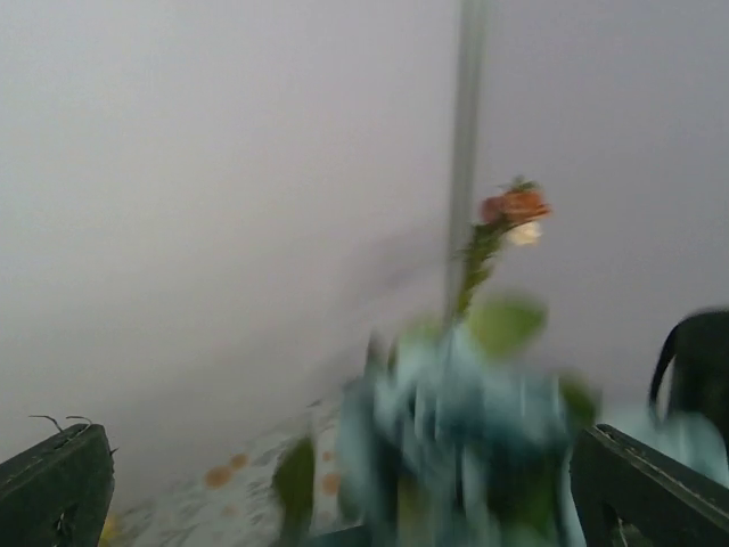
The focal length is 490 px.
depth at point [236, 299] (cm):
69.6
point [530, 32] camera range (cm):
75.4
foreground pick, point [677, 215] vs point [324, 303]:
point [677, 215]
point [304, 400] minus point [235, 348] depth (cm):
15.0
